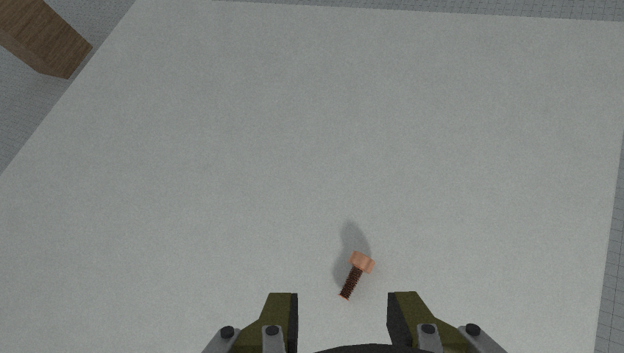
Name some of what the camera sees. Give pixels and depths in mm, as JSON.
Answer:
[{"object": "bolt", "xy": [356, 273], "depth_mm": 314}]

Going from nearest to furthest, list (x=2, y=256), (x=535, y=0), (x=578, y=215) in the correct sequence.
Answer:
(x=578, y=215) < (x=2, y=256) < (x=535, y=0)

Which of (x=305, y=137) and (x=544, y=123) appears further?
(x=305, y=137)

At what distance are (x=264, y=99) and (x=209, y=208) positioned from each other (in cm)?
15.8

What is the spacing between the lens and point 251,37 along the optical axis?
524mm

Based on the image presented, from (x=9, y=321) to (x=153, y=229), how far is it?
0.661 ft

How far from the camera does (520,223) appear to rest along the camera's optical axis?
1.011 ft

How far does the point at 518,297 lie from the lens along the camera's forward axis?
0.285 metres

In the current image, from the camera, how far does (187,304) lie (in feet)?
1.192

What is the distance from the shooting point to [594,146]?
319 millimetres

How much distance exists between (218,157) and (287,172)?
0.098 m

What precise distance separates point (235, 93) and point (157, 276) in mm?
251

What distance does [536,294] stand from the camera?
0.925ft

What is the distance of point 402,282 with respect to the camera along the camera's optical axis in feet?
1.031

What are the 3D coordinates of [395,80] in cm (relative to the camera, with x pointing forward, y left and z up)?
(41.4, -9.8, 11.3)

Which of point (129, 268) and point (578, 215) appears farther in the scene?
point (129, 268)

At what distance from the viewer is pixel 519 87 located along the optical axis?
36.6cm

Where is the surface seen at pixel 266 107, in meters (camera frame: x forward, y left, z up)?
(0.453, 0.058, 0.089)
